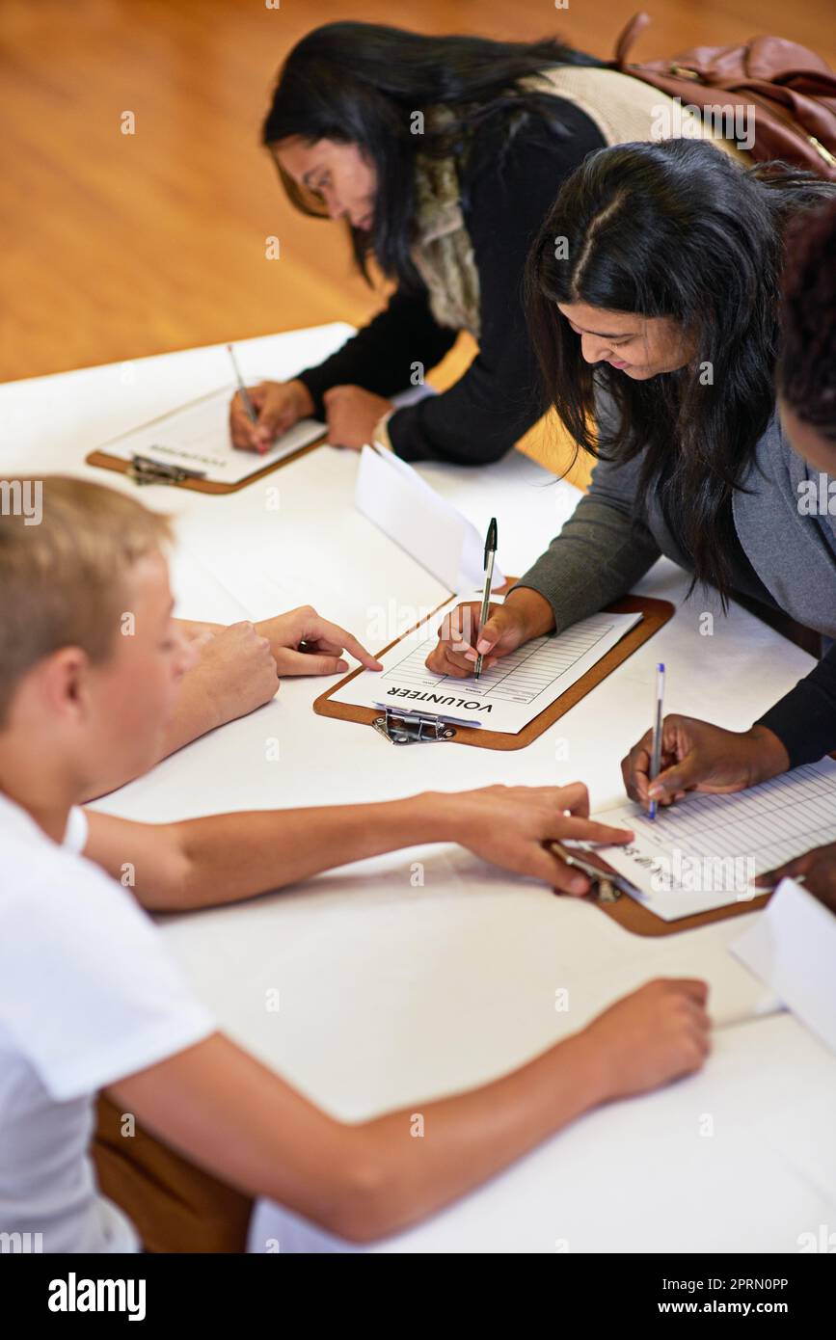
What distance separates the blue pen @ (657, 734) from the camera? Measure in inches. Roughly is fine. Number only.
65
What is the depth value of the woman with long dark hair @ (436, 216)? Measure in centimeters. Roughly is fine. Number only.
220
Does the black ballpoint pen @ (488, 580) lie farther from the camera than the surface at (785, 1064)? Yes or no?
yes
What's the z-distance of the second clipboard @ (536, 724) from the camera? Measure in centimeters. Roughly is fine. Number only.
179
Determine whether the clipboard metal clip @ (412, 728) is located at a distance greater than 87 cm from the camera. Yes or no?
yes
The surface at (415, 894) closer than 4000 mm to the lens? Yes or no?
yes
